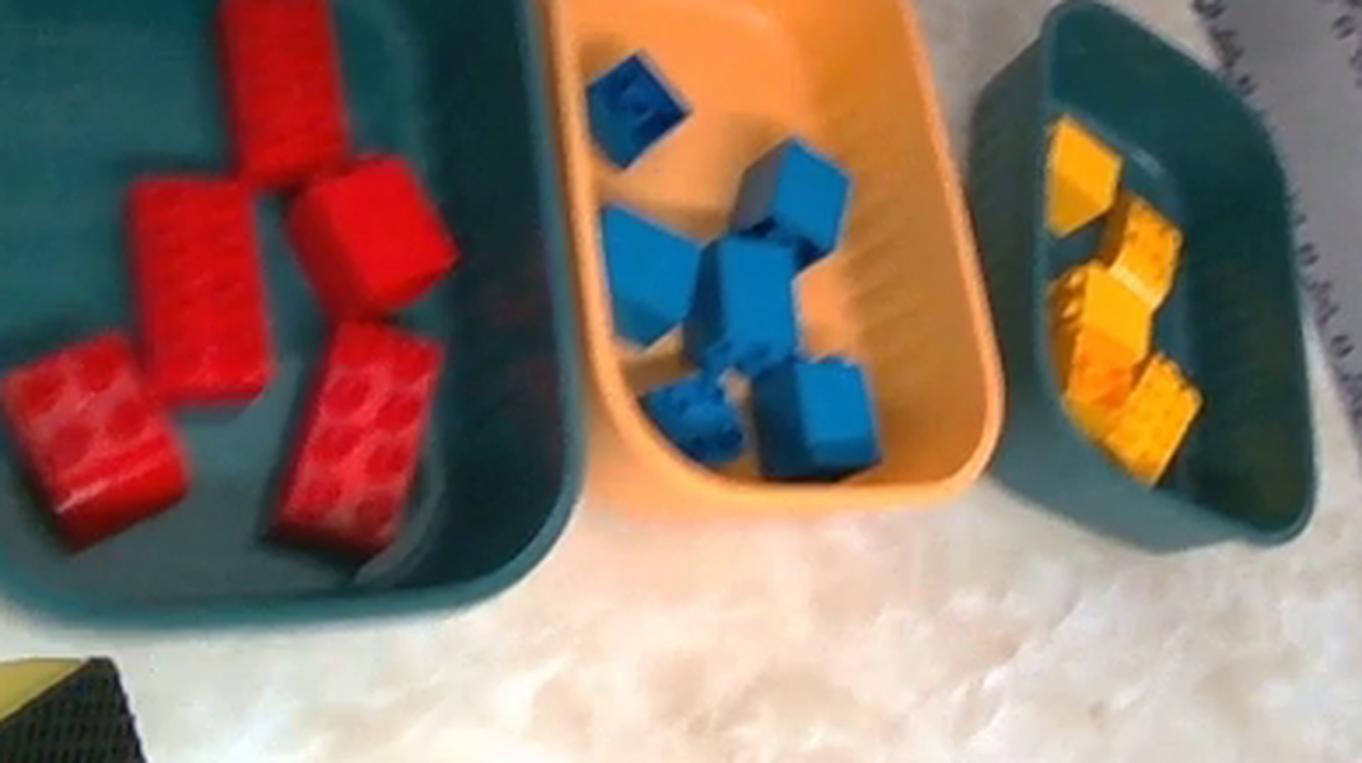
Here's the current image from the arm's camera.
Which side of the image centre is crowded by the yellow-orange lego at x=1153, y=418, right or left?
right
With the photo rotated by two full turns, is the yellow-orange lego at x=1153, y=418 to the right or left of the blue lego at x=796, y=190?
right
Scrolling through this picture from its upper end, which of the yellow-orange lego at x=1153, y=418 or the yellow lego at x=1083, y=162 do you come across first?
the yellow lego
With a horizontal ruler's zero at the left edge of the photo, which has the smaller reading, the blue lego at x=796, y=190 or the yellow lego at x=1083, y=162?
the blue lego
